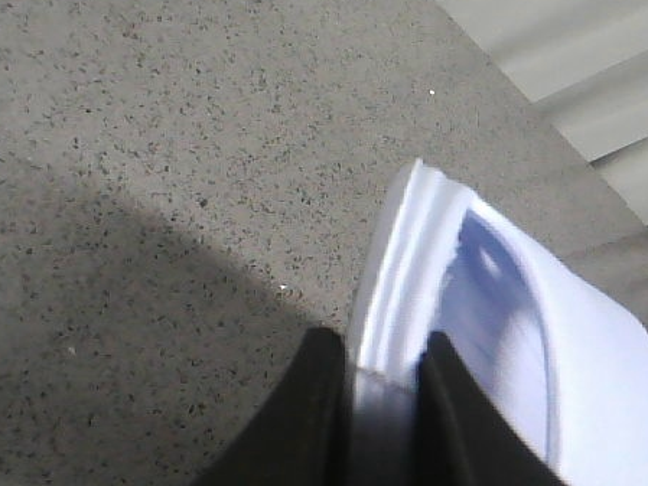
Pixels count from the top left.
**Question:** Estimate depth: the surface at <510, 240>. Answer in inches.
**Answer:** 5.9 in.

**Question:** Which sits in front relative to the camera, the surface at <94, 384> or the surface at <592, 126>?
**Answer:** The surface at <94, 384> is closer to the camera.

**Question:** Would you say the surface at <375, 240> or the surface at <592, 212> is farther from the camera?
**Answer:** That's the surface at <592, 212>.

